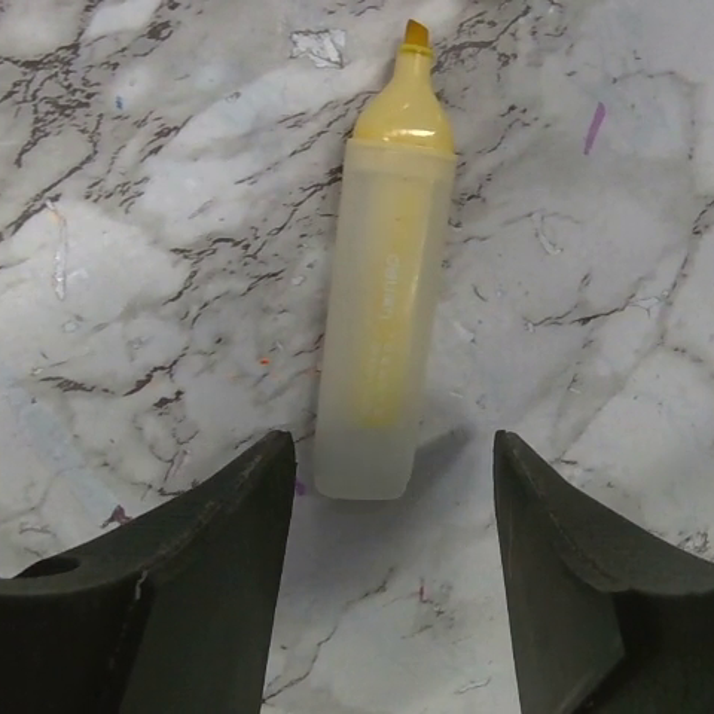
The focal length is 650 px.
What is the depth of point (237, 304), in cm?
14.4
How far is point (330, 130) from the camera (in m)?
0.140
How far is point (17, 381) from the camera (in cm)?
13.7
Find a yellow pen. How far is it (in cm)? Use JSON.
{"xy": [402, 159], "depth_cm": 13.0}
